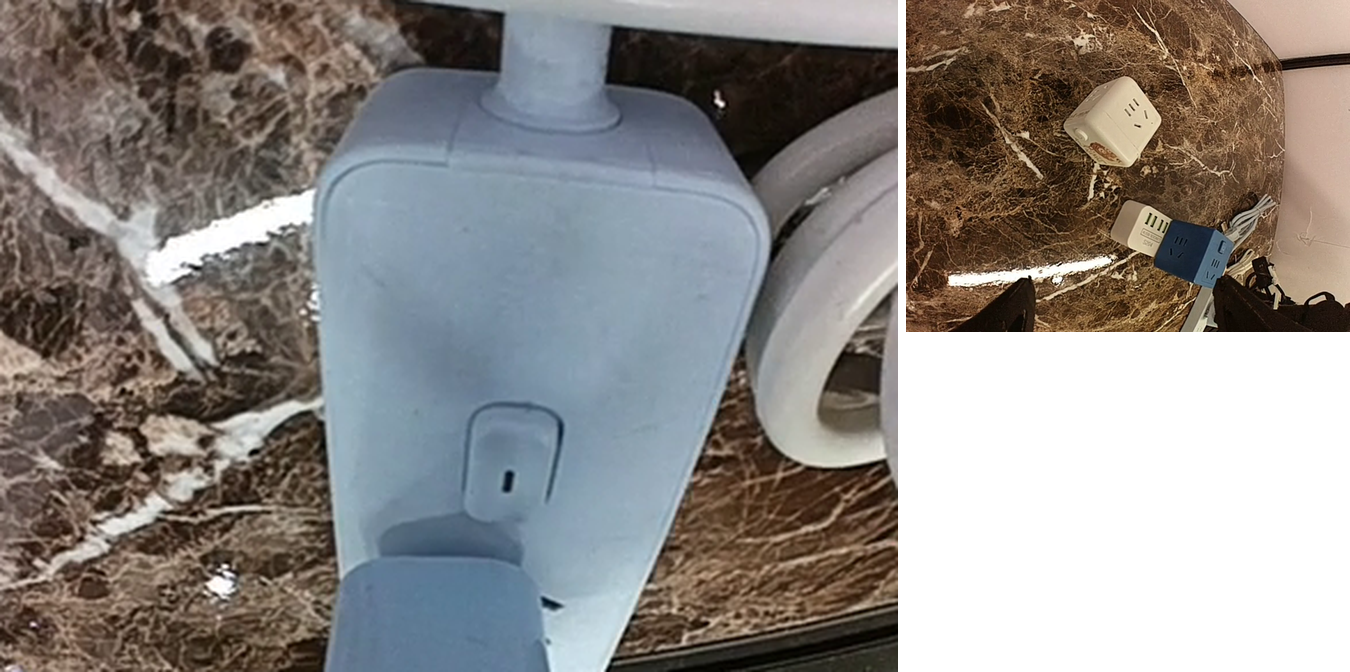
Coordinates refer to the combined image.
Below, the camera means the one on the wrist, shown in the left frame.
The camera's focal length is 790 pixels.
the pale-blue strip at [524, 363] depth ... 8 cm
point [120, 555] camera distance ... 16 cm
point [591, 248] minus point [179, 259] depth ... -4 cm
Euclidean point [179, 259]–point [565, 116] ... 6 cm
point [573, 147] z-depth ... 7 cm
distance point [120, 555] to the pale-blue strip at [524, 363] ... 13 cm
